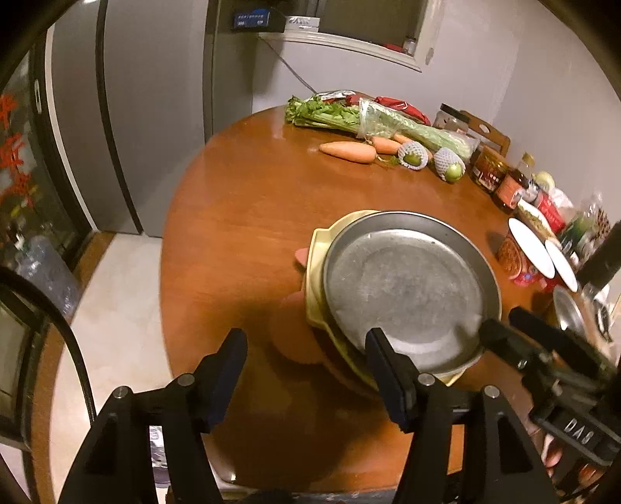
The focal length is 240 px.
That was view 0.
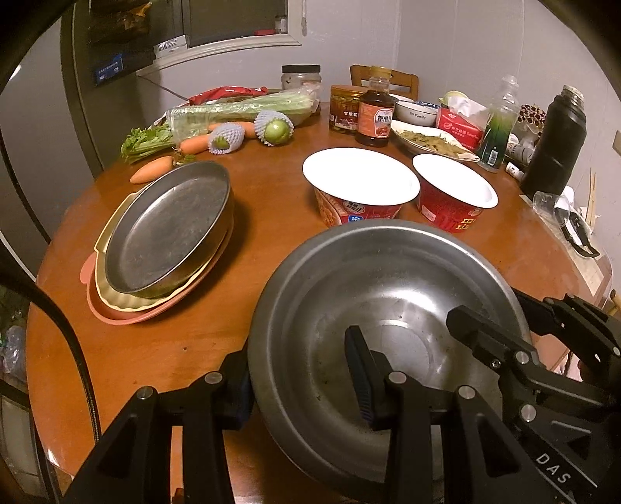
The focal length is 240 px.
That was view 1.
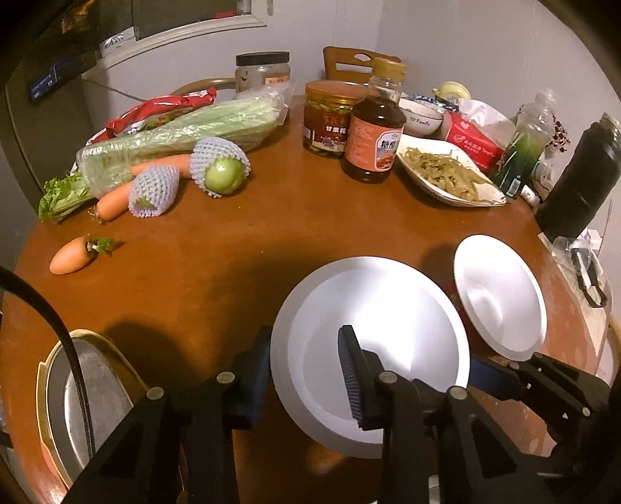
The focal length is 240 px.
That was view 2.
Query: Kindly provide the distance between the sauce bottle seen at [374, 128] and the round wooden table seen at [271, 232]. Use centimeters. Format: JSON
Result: {"answer_cm": 15.2}
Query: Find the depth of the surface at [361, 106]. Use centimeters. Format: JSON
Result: {"answer_cm": 20.3}
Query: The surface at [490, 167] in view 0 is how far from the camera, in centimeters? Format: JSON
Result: {"answer_cm": 38.6}
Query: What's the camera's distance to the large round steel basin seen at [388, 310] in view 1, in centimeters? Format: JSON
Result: {"answer_cm": 14.5}
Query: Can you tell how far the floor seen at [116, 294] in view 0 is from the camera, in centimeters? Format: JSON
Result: {"answer_cm": 87.9}
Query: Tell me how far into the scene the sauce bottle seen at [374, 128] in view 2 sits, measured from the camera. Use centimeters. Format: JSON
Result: {"answer_cm": 20.8}
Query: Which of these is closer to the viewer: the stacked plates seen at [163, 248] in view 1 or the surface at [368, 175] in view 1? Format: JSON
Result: {"answer": "stacked plates seen at [163, 248] in view 1"}
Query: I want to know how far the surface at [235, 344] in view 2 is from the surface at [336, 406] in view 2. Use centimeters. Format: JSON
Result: {"answer_cm": 8.7}
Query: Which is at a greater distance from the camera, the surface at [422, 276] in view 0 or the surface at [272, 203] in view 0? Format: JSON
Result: {"answer": "surface at [272, 203] in view 0"}
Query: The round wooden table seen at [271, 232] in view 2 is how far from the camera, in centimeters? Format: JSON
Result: {"answer_cm": 21.7}
